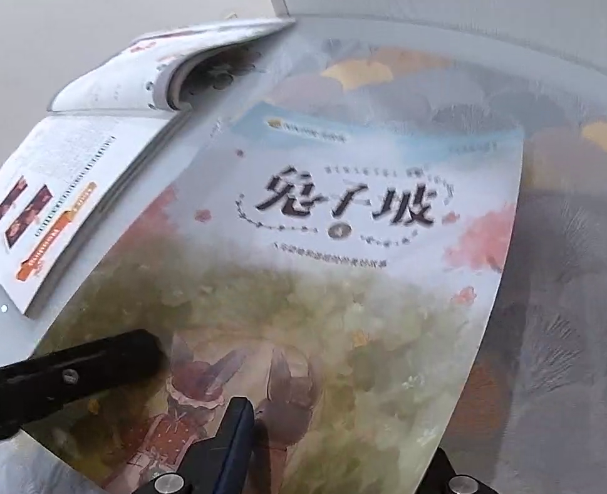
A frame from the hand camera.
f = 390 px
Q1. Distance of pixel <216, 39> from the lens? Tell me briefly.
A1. 337 millimetres or so.

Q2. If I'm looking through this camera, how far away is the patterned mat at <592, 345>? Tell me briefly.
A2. Close to 118 millimetres.

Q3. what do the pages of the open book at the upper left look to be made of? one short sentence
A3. They look like paper.

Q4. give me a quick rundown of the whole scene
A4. An illustrated cover with Chinese lettering and rabbit-eared figures lies on a grey surface patterned with fan-like leaf shapes. An open book or magazine sits at the upper left, and dark gripper parts show along the left and bottom edges.

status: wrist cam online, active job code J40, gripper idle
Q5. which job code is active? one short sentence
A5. The active job code is J40.

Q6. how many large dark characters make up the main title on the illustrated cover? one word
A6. Three

